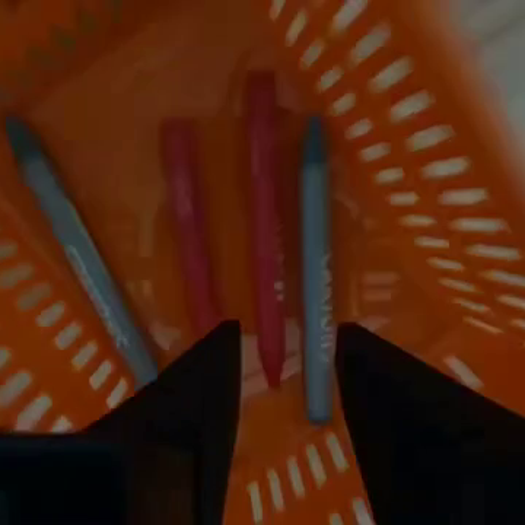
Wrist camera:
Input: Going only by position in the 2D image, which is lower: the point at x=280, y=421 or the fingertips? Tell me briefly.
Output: In the 2D image, the point at x=280, y=421 appears lower than the fingertips.
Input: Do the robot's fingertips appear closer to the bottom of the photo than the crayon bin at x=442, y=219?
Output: Yes.
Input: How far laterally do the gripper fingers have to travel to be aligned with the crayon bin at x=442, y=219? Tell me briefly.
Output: Probably 0.033 m right.
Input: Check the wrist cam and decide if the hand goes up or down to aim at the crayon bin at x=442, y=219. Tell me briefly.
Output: Up, in its own frame.
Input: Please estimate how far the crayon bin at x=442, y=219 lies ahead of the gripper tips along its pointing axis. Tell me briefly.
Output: The crayon bin at x=442, y=219: 0.008 m.
